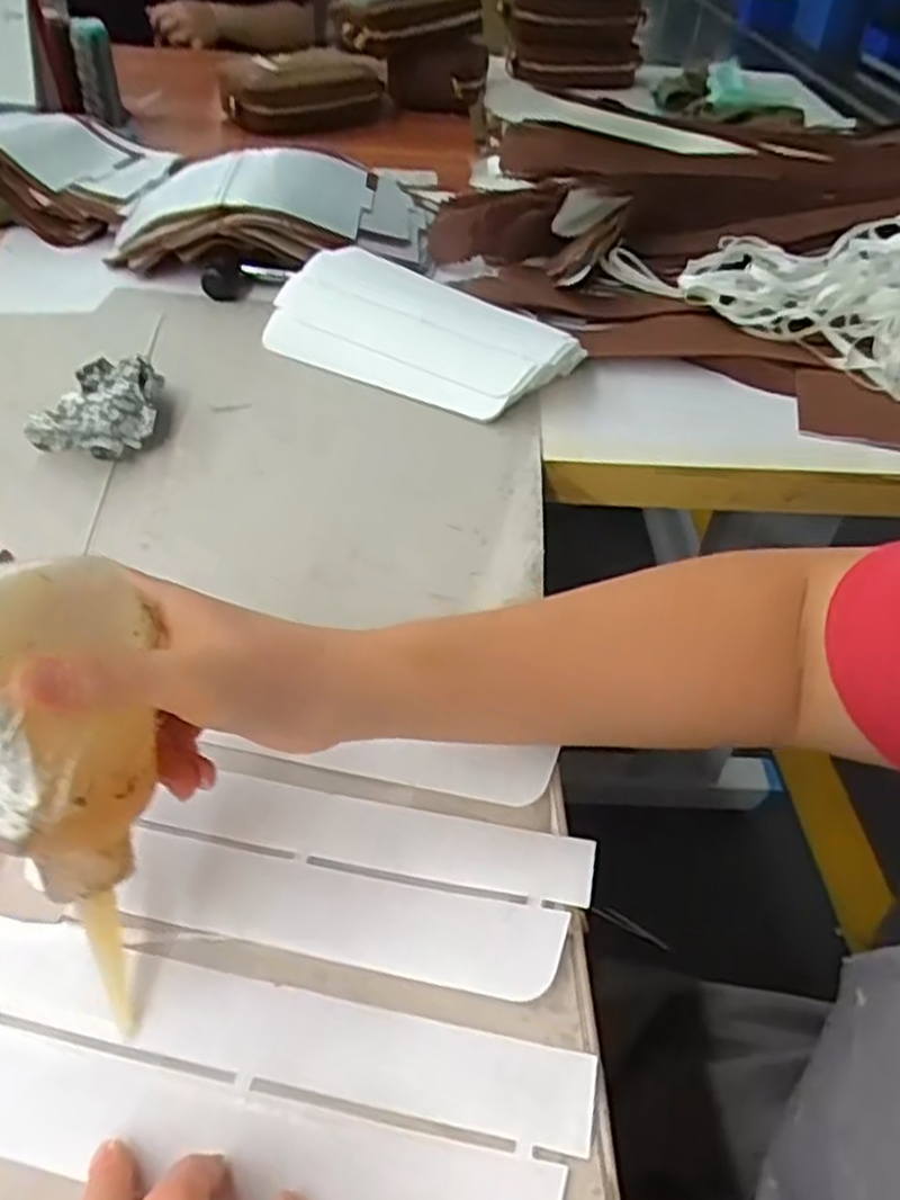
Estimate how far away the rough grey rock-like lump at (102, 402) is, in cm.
53.9
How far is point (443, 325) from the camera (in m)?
0.619
